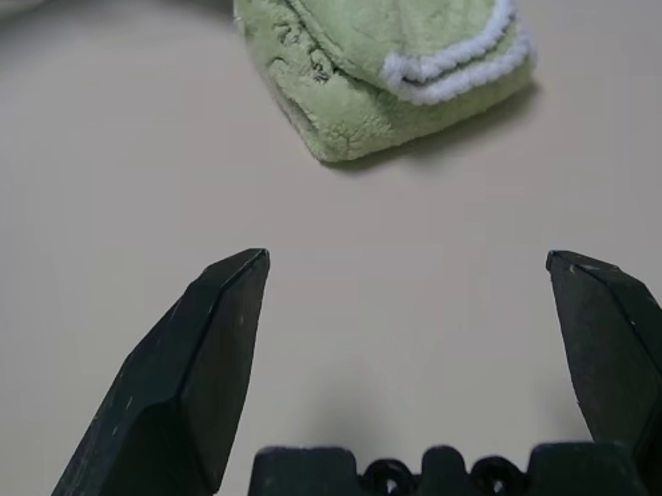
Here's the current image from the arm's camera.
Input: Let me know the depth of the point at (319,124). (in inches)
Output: approximately 9.6 inches
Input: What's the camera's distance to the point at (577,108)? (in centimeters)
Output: approximately 28.6 centimeters
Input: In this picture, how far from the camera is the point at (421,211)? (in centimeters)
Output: approximately 23.3 centimeters
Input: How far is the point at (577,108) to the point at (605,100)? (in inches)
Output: approximately 0.8 inches
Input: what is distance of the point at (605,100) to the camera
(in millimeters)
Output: approximately 291 millimeters
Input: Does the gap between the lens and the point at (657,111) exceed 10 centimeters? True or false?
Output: true
